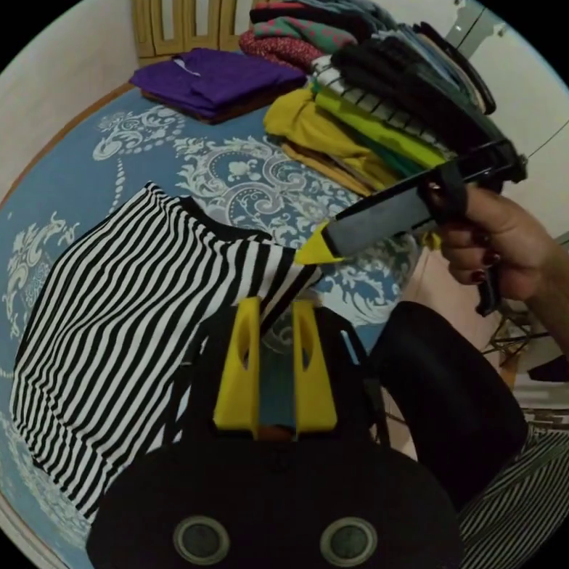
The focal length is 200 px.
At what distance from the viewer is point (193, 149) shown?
402 mm

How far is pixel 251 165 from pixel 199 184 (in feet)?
0.40

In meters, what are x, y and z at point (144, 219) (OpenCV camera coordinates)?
(-0.255, -0.127, 0.315)

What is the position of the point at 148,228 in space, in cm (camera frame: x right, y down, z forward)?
(-24.0, -10.5, 31.1)

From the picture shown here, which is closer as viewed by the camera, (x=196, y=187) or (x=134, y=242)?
(x=134, y=242)

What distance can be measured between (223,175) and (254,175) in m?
0.06

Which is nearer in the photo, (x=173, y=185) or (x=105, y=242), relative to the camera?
(x=105, y=242)

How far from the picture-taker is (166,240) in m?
0.31

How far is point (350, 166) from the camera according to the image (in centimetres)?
38.3

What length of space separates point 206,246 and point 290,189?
212 millimetres

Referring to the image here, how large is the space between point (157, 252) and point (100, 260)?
11.9 centimetres

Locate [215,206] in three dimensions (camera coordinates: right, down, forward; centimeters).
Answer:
(-12.6, -14.8, 35.8)

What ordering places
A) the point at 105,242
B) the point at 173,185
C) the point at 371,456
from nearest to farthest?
the point at 371,456
the point at 105,242
the point at 173,185

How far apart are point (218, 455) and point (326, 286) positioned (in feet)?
1.04

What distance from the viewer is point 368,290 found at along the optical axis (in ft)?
1.17

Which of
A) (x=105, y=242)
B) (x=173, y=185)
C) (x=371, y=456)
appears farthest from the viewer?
(x=173, y=185)

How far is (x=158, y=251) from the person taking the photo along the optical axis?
0.30 metres

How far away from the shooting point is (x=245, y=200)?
374mm

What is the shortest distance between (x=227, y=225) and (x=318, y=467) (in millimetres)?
353

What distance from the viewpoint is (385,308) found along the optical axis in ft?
1.16

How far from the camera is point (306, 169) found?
1.427 feet

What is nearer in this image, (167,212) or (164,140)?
(167,212)

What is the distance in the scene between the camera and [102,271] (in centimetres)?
26.9
